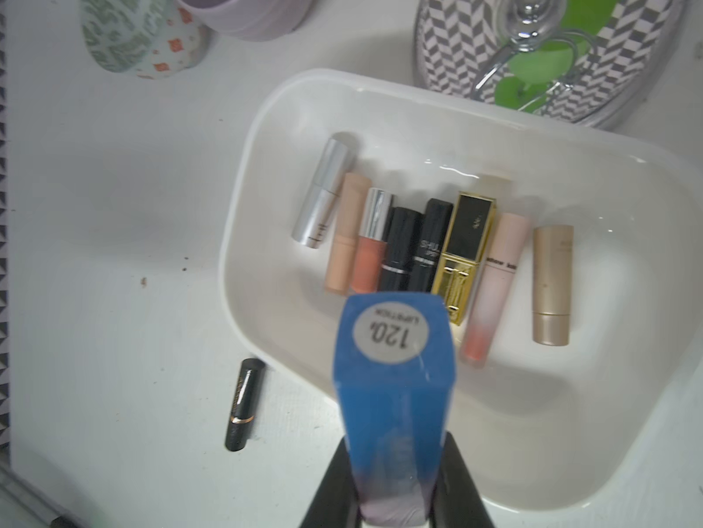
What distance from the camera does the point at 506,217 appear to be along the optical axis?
171 millimetres

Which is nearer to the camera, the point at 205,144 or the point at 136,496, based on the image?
the point at 205,144

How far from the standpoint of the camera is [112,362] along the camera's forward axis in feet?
1.25

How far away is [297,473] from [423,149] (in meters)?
0.27

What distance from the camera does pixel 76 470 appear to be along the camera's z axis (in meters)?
0.42

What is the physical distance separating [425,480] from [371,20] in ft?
0.89

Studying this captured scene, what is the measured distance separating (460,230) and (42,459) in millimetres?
651

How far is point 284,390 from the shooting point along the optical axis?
0.27 metres

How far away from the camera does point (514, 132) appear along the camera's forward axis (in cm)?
13.4

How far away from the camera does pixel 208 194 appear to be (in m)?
0.30

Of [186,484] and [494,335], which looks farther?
[186,484]

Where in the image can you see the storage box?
(619, 274)

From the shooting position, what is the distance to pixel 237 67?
0.944ft

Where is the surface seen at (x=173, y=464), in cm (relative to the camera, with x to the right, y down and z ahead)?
(-19.4, 20.6, 33.3)

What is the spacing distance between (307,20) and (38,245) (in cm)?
47.7

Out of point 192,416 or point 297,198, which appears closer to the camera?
point 297,198

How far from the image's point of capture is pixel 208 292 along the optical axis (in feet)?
1.00

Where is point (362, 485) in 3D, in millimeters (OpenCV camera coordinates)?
(3, 46, 64)
